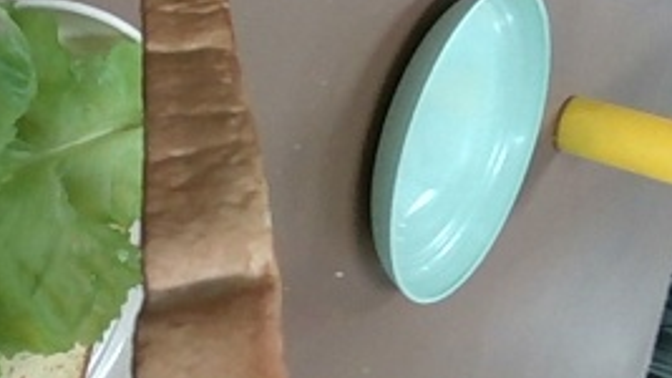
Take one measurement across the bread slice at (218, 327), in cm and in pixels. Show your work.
Real size ≈ 1.9 cm
Endpoints: (137, 327), (280, 327)
Size in pixels = 280 - 137 = 143 px
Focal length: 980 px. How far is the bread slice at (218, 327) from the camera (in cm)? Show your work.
Distance = focal length · real size / size in pixels = 980 · 1.9 / 143 = 13.0 cm
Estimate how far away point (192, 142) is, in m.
0.154
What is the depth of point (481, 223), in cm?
66.7
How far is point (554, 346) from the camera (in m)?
1.031
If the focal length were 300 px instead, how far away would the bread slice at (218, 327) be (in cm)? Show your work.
Distance = focal length · real size / size in pixels = 300 · 1.9 / 143 = 4.0 cm
